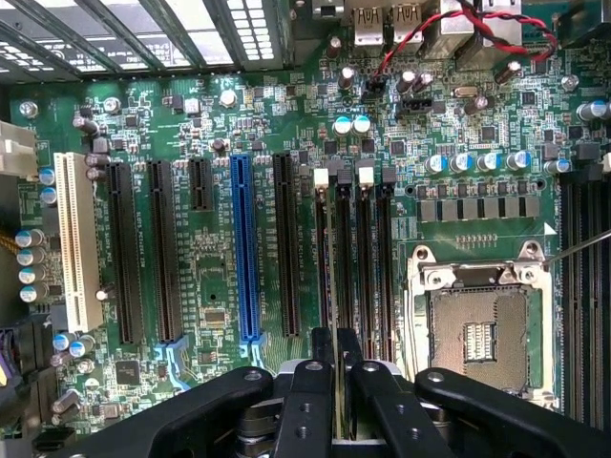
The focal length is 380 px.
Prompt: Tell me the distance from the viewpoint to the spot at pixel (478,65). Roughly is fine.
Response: I'd estimate 18 centimetres.

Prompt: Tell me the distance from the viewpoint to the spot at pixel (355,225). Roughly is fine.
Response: Approximately 19 centimetres.

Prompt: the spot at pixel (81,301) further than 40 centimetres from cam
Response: no

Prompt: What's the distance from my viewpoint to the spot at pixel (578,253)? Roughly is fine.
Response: Looks like 19 centimetres.

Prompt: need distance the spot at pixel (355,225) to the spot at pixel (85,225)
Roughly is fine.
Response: Just about 13 centimetres.

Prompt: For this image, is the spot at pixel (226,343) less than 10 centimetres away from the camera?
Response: no

